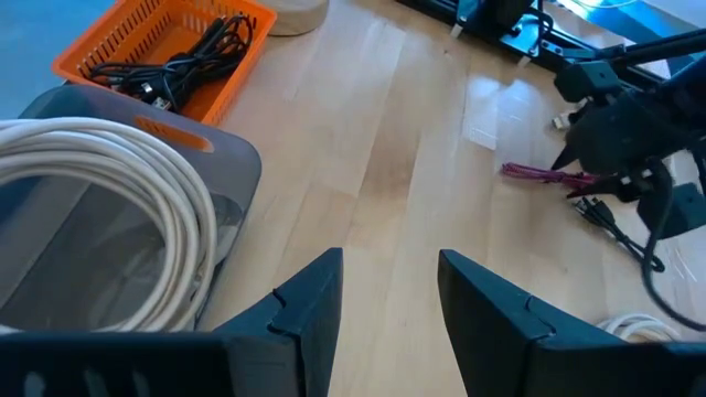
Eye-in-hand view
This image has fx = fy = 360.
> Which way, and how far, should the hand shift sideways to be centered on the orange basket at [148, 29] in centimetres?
left 20.4 cm
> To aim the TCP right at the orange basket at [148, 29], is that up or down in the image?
up
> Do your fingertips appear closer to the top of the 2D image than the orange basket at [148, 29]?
no
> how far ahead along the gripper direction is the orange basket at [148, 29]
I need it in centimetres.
roughly 26.6 cm
